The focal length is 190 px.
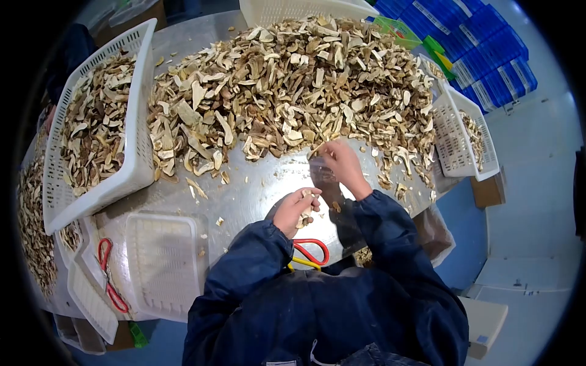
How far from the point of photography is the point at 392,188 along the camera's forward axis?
0.546 m

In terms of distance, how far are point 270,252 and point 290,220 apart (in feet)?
0.249

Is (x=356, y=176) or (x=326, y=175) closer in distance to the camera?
(x=356, y=176)

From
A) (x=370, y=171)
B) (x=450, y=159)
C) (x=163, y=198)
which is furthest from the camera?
(x=450, y=159)

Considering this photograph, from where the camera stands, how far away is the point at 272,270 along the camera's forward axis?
0.355 meters

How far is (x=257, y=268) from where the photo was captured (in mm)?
338

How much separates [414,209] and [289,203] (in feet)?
1.461

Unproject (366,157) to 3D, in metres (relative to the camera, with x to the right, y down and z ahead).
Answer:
(0.190, -0.109, 0.532)

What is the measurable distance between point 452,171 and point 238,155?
82.2 centimetres

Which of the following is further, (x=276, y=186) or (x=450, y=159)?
(x=450, y=159)

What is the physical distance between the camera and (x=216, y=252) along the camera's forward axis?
0.389 metres

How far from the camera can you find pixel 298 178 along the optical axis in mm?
462

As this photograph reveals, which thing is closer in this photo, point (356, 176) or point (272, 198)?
point (356, 176)

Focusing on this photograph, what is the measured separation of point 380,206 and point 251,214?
0.280 meters

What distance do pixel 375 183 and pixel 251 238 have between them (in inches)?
14.80

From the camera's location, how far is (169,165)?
1.198 ft

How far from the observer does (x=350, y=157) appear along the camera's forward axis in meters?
0.388

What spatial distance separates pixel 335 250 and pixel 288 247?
0.505ft

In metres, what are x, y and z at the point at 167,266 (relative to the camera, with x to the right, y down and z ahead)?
(-0.328, 0.175, 0.343)

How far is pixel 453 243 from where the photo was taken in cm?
63.9

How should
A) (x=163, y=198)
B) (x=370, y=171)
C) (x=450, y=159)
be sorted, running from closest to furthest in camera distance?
(x=163, y=198) → (x=370, y=171) → (x=450, y=159)

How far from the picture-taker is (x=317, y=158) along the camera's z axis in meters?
0.483

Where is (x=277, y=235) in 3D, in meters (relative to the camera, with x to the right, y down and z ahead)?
(-0.049, 0.078, 0.346)
